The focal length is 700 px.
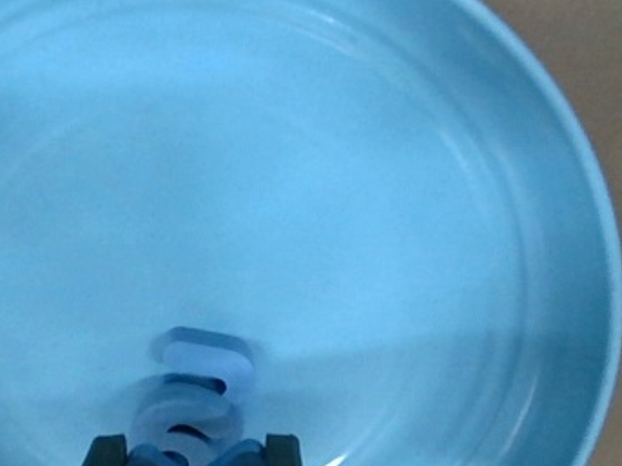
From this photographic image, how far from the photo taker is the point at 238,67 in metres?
0.156

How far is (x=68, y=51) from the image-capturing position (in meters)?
0.149

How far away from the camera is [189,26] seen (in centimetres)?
15.1

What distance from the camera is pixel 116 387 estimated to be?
0.177 m

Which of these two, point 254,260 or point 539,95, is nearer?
point 539,95

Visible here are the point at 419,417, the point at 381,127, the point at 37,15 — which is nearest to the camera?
the point at 37,15

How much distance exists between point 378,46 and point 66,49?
0.068 meters

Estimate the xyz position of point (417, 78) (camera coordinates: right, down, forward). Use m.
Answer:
(0.023, -0.034, 0.158)

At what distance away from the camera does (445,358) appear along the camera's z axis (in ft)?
0.603

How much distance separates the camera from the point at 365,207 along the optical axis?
0.170 m

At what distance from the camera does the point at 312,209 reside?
0.554 feet

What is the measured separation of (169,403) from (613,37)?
13.7 cm

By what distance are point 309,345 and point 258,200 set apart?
4.0cm

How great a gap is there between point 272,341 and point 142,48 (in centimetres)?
7.9

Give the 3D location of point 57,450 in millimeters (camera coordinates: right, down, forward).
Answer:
(-67, 58, 181)

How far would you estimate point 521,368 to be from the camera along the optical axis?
18.1cm

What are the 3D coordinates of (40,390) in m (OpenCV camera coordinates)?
(-0.069, 0.041, 0.175)

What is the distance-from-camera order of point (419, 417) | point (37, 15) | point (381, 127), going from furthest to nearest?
point (419, 417)
point (381, 127)
point (37, 15)

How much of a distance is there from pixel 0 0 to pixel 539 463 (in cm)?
16.4

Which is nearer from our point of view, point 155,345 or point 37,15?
point 37,15

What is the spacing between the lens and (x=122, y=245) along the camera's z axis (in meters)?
0.166
